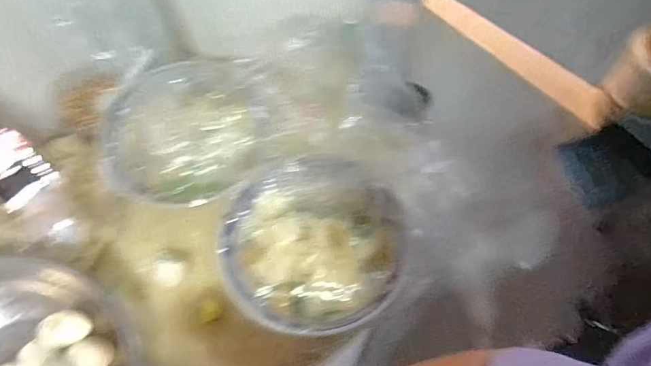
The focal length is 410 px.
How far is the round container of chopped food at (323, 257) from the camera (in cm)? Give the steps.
Endpoints: (217, 246), (405, 246)
Actual size: about 21.7 cm
Apparent size = 405 - 217 = 188 px
Depth = focal length * actual size / apparent size = 410 * 21.7 / 188 = 47.3 cm
